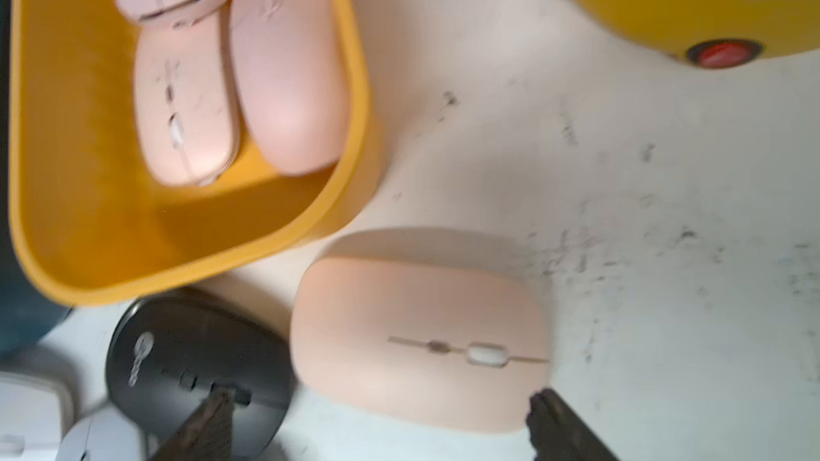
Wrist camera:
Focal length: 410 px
Prompt: left or right of the jaws: the black mouse
a. left
b. right
Response: a

Prompt: Determine the left-right offset of the yellow bin located at (175, 225) from the fingertips.
a. left by 115 mm
b. right by 115 mm
Response: a

Prompt: What is the depth gap between the gripper fingertips and the yellow bin located at (175, 225), along the approach direction only?
a. 126 mm
b. 39 mm
c. 22 mm
d. 70 mm
Response: a

Prompt: What is the remaining forward travel for the fingers to reach the black mouse?
a. 71 mm
b. 36 mm
Response: a

